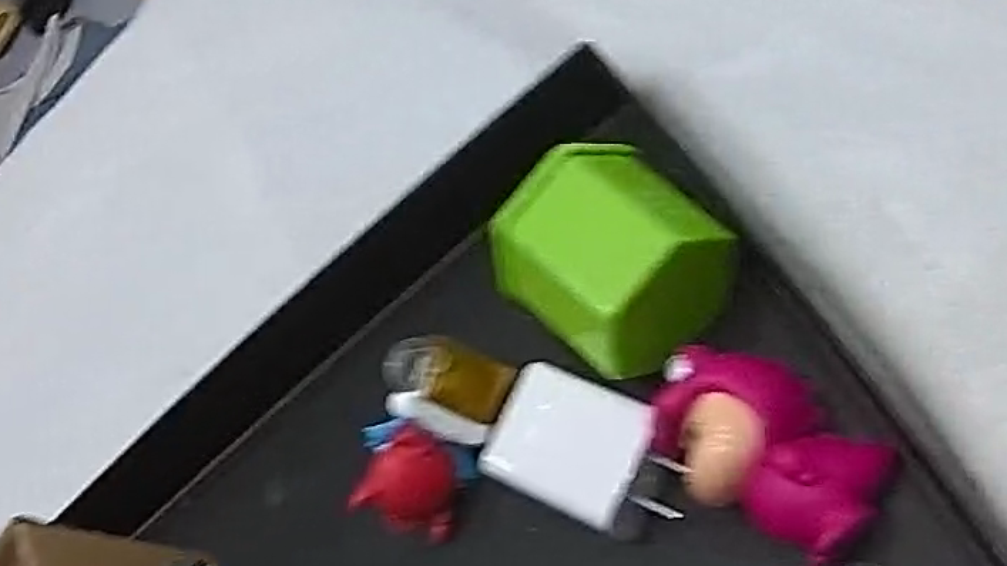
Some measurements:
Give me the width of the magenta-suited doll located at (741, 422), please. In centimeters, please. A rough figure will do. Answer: 3
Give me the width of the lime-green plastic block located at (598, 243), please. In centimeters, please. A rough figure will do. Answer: 6
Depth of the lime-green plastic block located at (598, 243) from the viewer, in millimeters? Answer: 267
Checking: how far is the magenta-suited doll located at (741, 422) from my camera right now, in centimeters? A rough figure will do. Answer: 24
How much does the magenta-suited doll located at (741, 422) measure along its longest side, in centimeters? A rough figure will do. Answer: 6
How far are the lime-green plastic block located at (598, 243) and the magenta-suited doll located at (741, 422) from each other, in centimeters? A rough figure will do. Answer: 6
